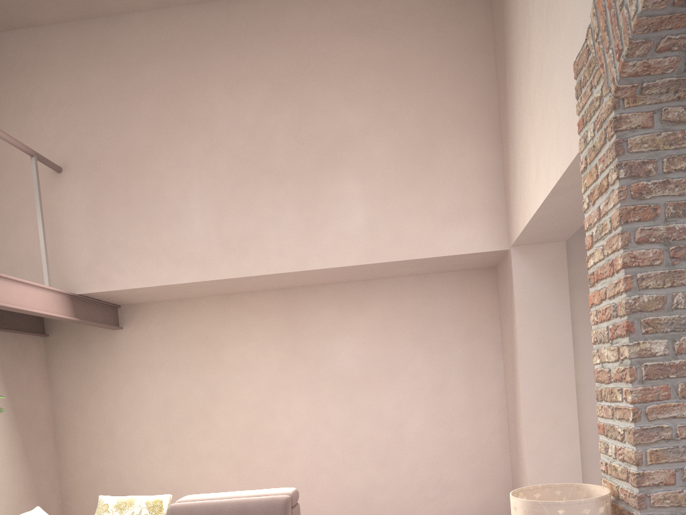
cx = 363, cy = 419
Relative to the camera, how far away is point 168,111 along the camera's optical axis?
456 cm

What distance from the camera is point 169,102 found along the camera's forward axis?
4556 millimetres

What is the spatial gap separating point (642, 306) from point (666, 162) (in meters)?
0.50

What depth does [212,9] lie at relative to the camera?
4.49 meters

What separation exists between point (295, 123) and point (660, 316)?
3358 mm

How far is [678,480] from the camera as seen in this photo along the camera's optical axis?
217 centimetres

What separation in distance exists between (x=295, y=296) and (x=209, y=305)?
0.76 meters

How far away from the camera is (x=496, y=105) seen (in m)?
4.37

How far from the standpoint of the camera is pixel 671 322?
2.13m

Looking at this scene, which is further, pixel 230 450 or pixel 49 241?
pixel 230 450

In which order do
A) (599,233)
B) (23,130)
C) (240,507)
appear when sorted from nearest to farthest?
(599,233), (240,507), (23,130)

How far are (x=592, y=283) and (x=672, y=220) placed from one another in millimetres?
421

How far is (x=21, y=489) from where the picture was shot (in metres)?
4.96

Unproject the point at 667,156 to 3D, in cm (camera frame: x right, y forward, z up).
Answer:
(105, 211, 91)

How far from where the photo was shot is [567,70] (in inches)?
104

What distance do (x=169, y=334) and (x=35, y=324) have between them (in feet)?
3.79

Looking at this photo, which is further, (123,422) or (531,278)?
(123,422)

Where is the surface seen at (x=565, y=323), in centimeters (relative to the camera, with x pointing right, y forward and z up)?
(145, 434, 69)

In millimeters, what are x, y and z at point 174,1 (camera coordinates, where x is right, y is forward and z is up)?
(-1386, 4451, 3063)

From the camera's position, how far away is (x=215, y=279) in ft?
15.1

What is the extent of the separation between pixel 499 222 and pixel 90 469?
407 centimetres

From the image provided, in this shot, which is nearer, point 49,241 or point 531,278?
point 531,278

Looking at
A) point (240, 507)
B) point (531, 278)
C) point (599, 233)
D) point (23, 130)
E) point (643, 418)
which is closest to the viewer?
point (643, 418)
